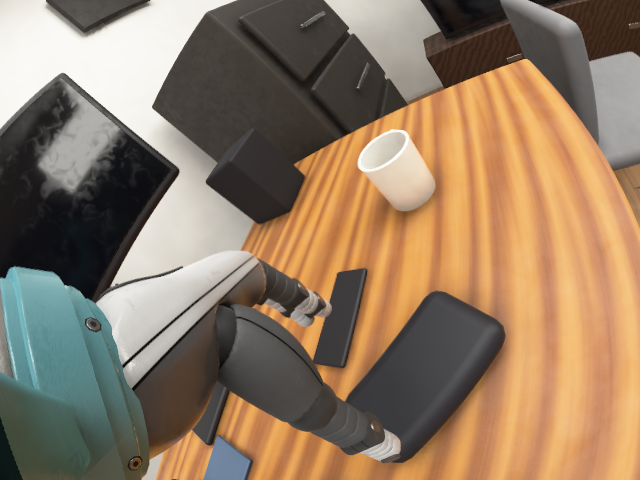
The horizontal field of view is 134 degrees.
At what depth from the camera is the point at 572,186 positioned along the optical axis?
0.648ft

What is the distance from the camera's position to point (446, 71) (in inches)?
47.91

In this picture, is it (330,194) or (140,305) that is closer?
(140,305)

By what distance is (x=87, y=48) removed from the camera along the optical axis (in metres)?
0.63

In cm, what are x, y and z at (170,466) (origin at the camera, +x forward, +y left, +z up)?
(36.4, 30.6, -46.3)

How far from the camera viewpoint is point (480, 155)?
0.32m

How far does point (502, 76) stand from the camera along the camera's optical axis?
36.1cm

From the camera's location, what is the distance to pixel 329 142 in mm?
737

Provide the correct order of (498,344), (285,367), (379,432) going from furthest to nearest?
1. (498,344)
2. (379,432)
3. (285,367)

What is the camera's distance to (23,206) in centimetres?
24.2

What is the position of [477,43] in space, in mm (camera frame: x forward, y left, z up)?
(1010, -828, 1033)

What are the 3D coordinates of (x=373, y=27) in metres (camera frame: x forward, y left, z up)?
(1.663, -0.418, 1.660)

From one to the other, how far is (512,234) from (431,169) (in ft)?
0.57

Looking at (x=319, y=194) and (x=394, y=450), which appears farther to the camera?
(x=319, y=194)

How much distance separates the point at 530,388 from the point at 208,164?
3.770 feet

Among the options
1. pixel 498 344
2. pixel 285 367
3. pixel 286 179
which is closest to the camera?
pixel 285 367

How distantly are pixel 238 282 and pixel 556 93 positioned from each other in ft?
1.56

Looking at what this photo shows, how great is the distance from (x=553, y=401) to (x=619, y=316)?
0.09 meters

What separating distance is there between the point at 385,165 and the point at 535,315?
221 millimetres

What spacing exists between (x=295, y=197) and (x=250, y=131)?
0.597 feet

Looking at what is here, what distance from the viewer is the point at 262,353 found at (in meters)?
0.08

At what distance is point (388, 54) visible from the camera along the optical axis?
1830 mm
